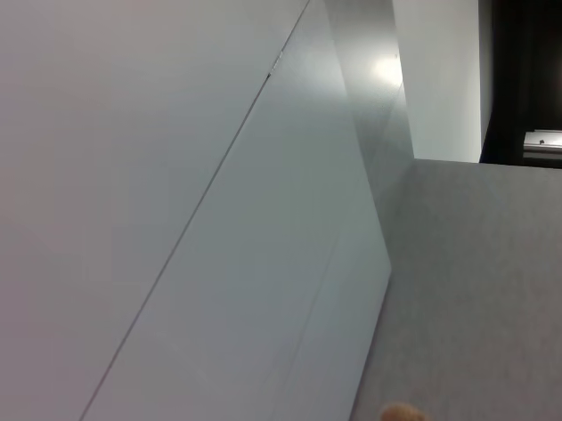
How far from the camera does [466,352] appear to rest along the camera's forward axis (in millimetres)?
1011

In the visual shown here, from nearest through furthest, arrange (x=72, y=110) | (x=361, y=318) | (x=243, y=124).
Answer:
(x=72, y=110) → (x=243, y=124) → (x=361, y=318)

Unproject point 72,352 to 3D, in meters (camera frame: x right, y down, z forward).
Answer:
(-0.154, 0.105, 0.402)

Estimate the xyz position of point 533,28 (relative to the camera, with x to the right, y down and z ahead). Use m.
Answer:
(1.124, -0.812, 2.457)

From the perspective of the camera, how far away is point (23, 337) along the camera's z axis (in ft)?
1.188

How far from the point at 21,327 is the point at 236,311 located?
279mm

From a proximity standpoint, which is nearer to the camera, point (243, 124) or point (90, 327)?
point (90, 327)

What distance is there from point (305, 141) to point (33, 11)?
419mm

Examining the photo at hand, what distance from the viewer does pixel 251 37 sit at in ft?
1.899

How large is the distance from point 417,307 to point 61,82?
2.849ft

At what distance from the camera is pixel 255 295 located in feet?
2.109

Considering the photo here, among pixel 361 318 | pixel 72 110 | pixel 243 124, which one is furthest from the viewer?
pixel 361 318

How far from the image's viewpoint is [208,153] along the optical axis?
0.531 meters

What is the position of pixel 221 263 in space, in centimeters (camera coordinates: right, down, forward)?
(-6.3, 5.6, 57.2)

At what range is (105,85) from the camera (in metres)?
0.407

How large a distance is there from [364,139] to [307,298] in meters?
0.307

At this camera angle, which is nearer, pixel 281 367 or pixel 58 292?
pixel 58 292

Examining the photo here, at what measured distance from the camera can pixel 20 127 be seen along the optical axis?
1.138 feet

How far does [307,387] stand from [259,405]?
150mm

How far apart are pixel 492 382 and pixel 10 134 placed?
0.905 m

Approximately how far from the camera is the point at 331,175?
2.657ft

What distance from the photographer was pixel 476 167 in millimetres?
1269

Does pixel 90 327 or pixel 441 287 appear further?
pixel 441 287
